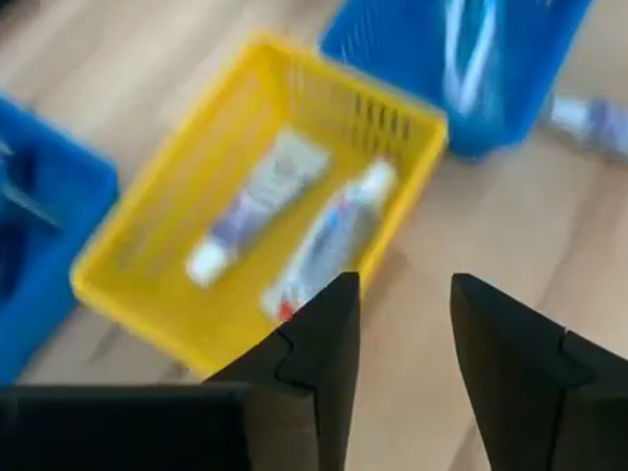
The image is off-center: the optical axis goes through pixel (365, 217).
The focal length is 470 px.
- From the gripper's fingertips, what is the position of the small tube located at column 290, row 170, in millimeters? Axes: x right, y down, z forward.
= (-53, -45, 155)
